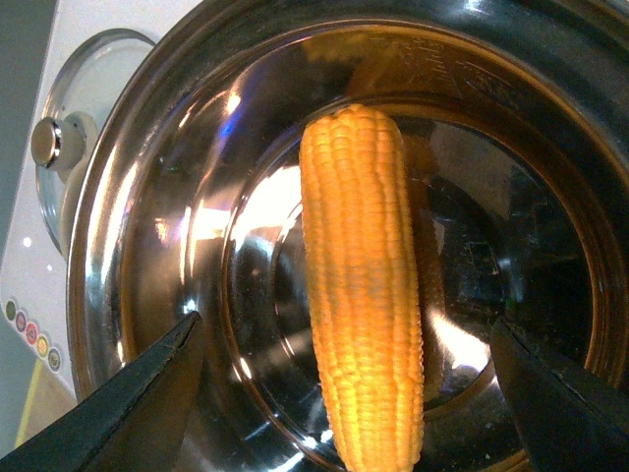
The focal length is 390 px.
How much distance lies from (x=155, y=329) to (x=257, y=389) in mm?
68

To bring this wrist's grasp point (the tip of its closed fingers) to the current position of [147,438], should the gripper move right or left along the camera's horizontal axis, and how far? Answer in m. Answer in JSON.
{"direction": "left", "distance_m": 0.040}

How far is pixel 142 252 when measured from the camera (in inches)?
7.61

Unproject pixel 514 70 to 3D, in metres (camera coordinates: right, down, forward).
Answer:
(0.052, -0.045, 0.102)

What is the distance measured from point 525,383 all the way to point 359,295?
7.4cm

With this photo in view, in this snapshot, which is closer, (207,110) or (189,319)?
(189,319)

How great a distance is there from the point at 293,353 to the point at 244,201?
94mm

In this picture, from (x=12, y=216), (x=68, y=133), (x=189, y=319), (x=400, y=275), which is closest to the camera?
(x=189, y=319)

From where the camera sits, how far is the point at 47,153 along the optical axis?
323 millimetres

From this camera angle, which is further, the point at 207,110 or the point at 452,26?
the point at 207,110

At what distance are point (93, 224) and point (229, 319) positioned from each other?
92 millimetres

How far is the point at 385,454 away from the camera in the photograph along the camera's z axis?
0.516ft

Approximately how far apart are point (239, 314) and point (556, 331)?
0.164 m

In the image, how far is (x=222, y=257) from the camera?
23.1 centimetres

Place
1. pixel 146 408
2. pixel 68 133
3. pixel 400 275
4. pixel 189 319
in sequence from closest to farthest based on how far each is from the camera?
pixel 146 408, pixel 189 319, pixel 400 275, pixel 68 133

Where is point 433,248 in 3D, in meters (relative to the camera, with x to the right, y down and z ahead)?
(0.057, 0.004, 0.189)

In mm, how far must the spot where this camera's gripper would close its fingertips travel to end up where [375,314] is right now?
56

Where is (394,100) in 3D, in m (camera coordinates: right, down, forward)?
(0.037, -0.064, 0.179)

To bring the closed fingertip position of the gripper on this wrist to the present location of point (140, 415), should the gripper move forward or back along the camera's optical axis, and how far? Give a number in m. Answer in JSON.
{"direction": "back", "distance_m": 0.029}

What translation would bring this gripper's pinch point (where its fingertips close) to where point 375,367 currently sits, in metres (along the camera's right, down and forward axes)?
(0.016, 0.028, 0.054)

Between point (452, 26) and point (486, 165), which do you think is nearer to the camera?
point (452, 26)

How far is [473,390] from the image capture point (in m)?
0.180

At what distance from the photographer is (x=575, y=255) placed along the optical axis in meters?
0.153

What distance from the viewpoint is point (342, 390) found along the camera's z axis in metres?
0.160

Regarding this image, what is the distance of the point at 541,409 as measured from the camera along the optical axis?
83mm

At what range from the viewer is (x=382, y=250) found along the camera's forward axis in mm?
152

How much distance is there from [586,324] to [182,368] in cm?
15.2
